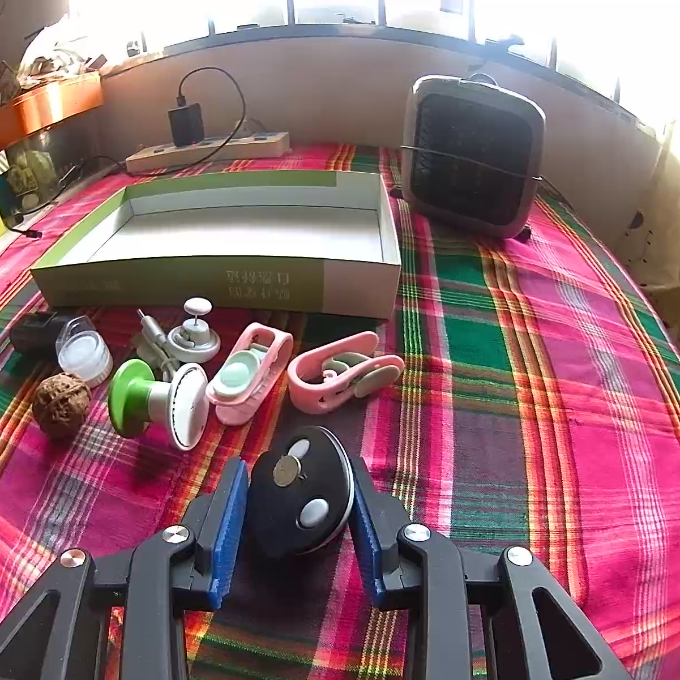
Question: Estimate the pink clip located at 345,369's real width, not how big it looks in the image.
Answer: Around 2.4 cm

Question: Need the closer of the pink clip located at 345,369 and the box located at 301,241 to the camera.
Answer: The pink clip

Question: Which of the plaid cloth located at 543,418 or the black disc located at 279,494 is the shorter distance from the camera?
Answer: The black disc

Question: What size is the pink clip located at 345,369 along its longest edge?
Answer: Around 4.3 cm

